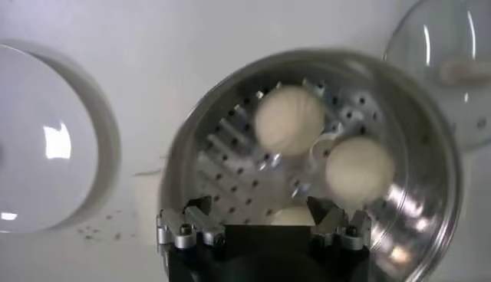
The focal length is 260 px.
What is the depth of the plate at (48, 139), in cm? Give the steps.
Real size: about 27.9 cm
Edge pixels: (49, 67), (49, 227)
Apparent size = 227 - 67 = 160 px
Depth = focal length * real size / apparent size = 260 * 27.9 / 160 = 45.3 cm
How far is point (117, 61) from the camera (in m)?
0.420
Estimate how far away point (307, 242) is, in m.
0.153
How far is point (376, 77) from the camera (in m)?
0.263
